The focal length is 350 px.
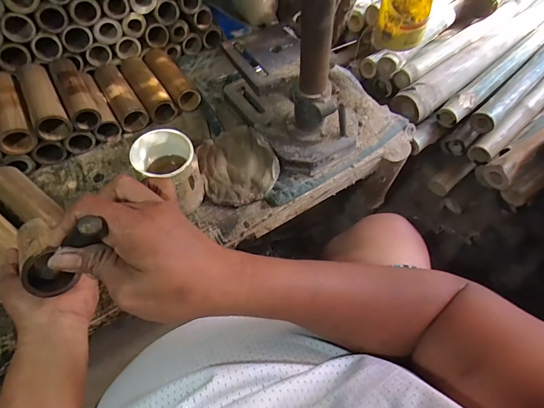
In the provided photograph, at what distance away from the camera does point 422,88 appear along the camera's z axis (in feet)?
2.382

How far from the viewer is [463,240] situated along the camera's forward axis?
975 mm

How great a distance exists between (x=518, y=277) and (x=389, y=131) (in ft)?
1.910

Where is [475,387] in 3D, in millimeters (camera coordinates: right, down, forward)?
(135, 123, 235)

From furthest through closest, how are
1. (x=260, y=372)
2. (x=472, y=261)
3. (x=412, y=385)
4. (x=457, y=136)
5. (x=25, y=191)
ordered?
(x=472, y=261)
(x=457, y=136)
(x=25, y=191)
(x=260, y=372)
(x=412, y=385)

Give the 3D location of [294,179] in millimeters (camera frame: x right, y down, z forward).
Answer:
(40, -45, 636)

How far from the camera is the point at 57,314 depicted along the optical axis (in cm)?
34.3

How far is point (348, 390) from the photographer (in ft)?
0.838

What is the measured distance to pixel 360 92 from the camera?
73.0 cm

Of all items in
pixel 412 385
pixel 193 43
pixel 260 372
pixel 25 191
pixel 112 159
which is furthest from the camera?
pixel 193 43

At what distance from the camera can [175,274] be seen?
0.757 ft

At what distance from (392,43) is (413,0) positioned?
92mm

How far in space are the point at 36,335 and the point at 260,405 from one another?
227 mm

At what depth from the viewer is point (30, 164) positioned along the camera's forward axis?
64.3 centimetres

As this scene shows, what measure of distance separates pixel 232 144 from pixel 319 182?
18.7 centimetres

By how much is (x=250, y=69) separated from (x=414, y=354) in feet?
1.650

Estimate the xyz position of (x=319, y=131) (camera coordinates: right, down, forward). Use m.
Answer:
(0.086, -0.130, 0.627)

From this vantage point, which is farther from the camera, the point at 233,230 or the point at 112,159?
the point at 112,159

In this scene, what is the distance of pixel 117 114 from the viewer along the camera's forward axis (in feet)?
2.270

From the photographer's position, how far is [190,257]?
23.8 centimetres

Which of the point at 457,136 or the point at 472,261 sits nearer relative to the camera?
the point at 457,136

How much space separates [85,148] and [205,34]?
0.398m
